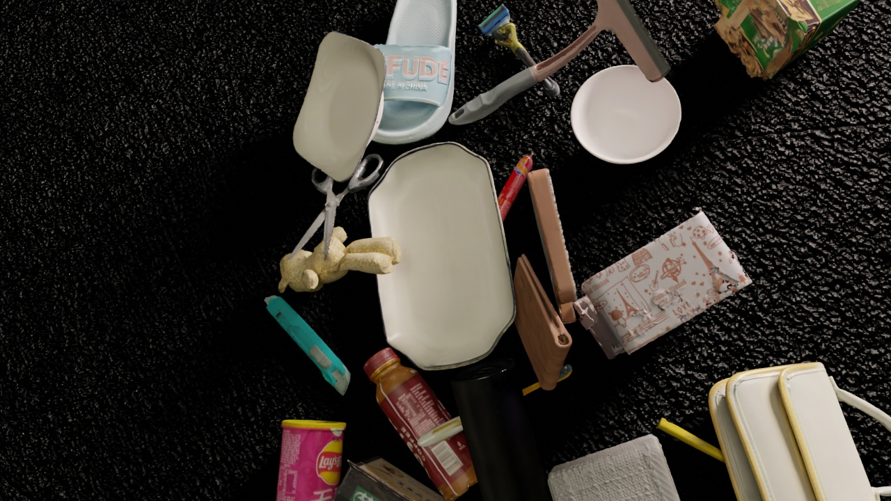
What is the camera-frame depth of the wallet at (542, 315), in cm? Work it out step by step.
Opposite edges: (516, 263), (560, 370)
Physical size parallel to the image plane ≈ 12.3 cm
Size in the image = √((560 − 516)² + (370 − 263)²) = 116 px
Focal length ≈ 640 px
Depth = focal length × physical size ÷ size in the image = 640 × 12.3 ÷ 116 = 67.9 cm
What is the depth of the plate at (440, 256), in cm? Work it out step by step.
Opposite edges: (425, 145), (461, 367)
Physical size parallel to the image plane ≈ 26.1 cm
Size in the image = √((461 − 425)² + (367 − 145)²) = 225 px
Depth = focal length × physical size ÷ size in the image = 640 × 26.1 ÷ 225 = 74.2 cm
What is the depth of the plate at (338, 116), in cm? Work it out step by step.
Opposite edges: (362, 40), (322, 171)
Physical size parallel to the image plane ≈ 16.8 cm
Size in the image = √((362 − 322)² + (171 − 40)²) = 137 px
Depth = focal length × physical size ÷ size in the image = 640 × 16.8 ÷ 137 = 78.5 cm
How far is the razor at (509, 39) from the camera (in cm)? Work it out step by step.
Opposite edges: (496, 8), (555, 97)
Physical size parallel to the image plane ≈ 13.4 cm
Size in the image = √((555 − 496)² + (97 − 8)²) = 107 px
Depth = focal length × physical size ÷ size in the image = 640 × 13.4 ÷ 107 = 80.1 cm
